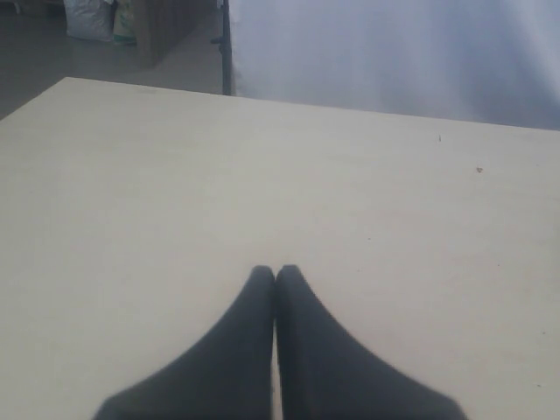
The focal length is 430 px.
### Which object has the greater depth, point (x=80, y=346) or point (x=281, y=225)?
point (x=281, y=225)

### What depth does the camera see point (x=501, y=240) at in inches?
17 inches

### I'm trying to figure out if point (x=52, y=192) or point (x=379, y=73) is closer to the camera. Which?
point (x=52, y=192)

### Which would the camera see as farther away: point (x=526, y=113) or point (x=192, y=376)?
point (x=526, y=113)

### How far is point (x=192, y=376) to point (x=52, y=192) in inches?
17 inches

